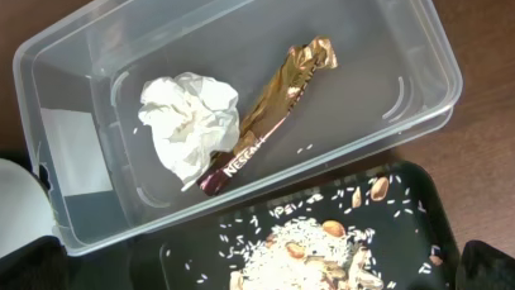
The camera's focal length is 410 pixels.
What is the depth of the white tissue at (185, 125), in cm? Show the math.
Physical span ≈ 8.0 cm
Endpoints: (153, 142), (235, 101)
Apparent span = √((235 − 153)² + (142 − 101)²) = 92 px
Distance = focal length × physical span / apparent span = 410 × 8.0 / 92 = 35.7 cm
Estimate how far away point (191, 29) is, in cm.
41.6
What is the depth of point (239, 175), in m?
0.379
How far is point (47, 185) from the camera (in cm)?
32.7
